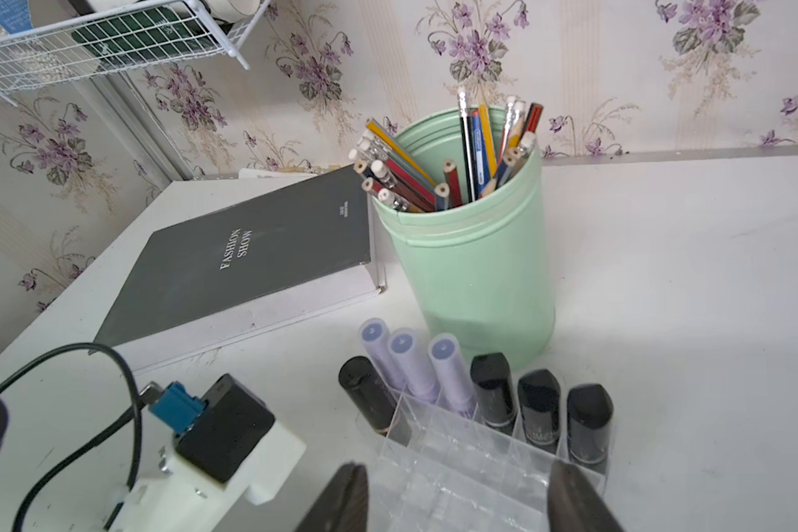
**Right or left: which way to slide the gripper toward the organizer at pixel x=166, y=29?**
left

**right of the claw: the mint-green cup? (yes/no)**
yes

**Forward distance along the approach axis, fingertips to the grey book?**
29.2 centimetres

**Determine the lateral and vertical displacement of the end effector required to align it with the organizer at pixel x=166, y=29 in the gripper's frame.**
21.9 centimetres to the left / 8.4 centimetres up

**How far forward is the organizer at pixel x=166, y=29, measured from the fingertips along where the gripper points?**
28.7 centimetres

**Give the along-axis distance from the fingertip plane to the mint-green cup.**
14.4 centimetres

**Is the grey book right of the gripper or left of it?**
left

